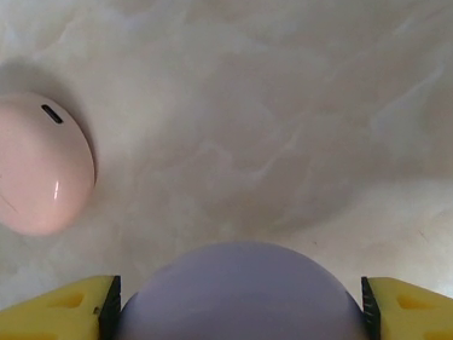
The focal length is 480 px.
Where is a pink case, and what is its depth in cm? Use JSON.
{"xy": [30, 163], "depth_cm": 14.6}
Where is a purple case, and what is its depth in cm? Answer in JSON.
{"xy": [242, 329], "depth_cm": 7.6}
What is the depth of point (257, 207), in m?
0.135
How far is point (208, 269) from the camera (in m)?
0.086
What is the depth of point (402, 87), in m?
0.107
